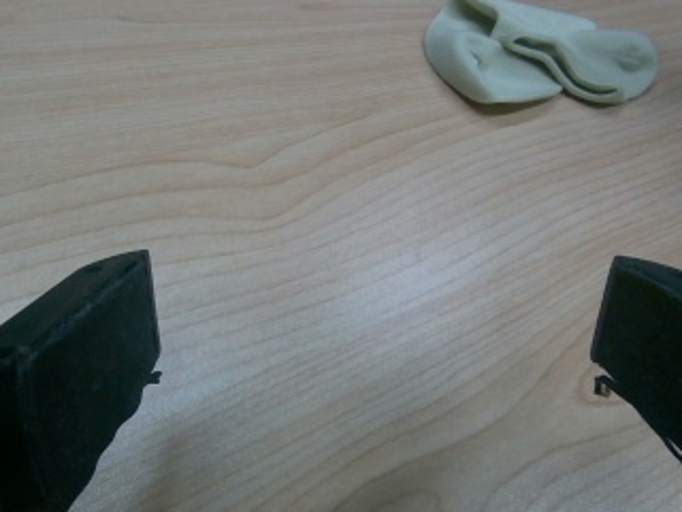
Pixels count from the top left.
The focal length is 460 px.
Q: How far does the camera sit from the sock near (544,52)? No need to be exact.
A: 237 millimeters from the camera.
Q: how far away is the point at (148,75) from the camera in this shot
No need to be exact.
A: 190 millimeters or so.
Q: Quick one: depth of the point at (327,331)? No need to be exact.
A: Its depth is about 131 millimeters.
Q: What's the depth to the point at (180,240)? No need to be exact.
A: Looks like 142 millimeters.
